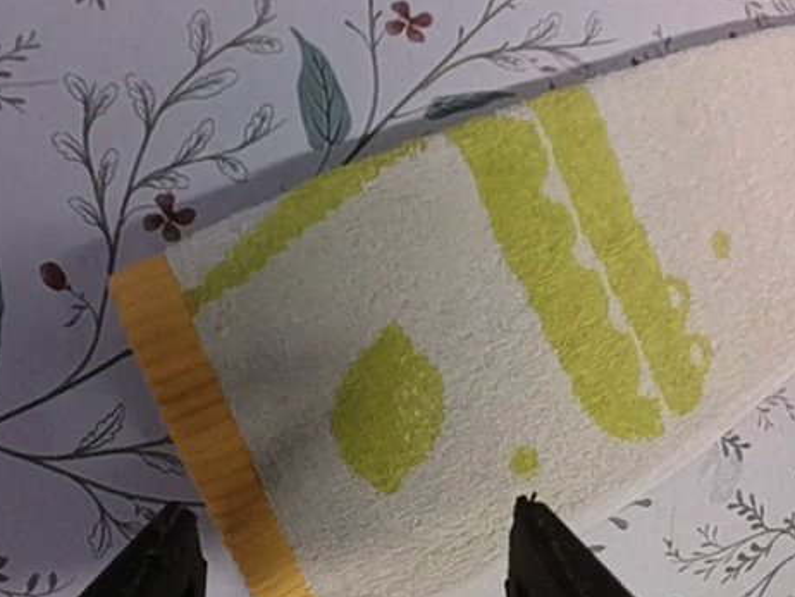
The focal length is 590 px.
**What translation of the gripper, in its own frame, lands the fingertips on the orange ribbed hem at (155,313), in millimeters? A rough figure will do. Tell me briefly.**
Looks like 43 millimetres to the left, 20 millimetres up and 39 millimetres forward.

